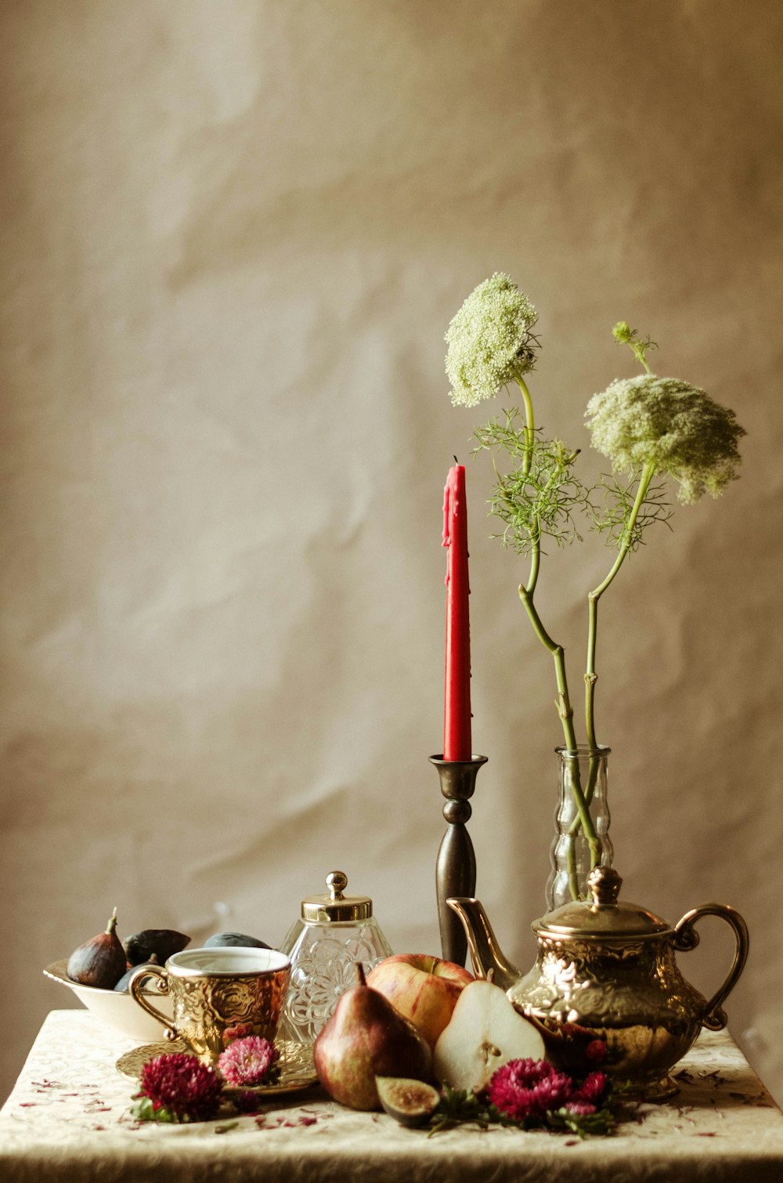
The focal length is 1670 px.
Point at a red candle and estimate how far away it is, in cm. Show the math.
Location: (456, 623)
Endpoints: (456, 466), (458, 757)
Span in the image = sqrt((458 - 456)^2 + (757 - 466)^2) = 291 px
Real span: about 20.7 cm
Distance = focal length * real span / span in the image = 1670 * 20.7 / 291 = 118.8 cm
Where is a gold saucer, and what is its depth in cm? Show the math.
Location: (280, 1087)
Endpoints: (120, 1057), (316, 1073)
Span in the image = sqrt((316 - 120)^2 + (1073 - 1057)^2) = 197 px
Real span: about 12.5 cm
Distance = focal length * real span / span in the image = 1670 * 12.5 / 197 = 106.0 cm
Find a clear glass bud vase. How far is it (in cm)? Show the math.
Location: (579, 823)
Endpoints: (565, 902), (588, 747)
Span in the image = sqrt((588 - 565)^2 + (902 - 747)^2) = 157 px
Real span: about 11.1 cm
Distance = focal length * real span / span in the image = 1670 * 11.1 / 157 = 118.1 cm
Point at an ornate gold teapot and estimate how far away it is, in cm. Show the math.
Location: (609, 981)
Endpoints: (449, 905), (725, 1018)
Span in the image = sqrt((725 - 449)^2 + (1018 - 905)^2) = 298 px
Real span: about 18.3 cm
Distance = focal length * real span / span in the image = 1670 * 18.3 / 298 = 102.6 cm
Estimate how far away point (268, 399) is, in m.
1.495
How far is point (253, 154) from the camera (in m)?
1.504
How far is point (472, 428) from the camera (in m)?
1.512
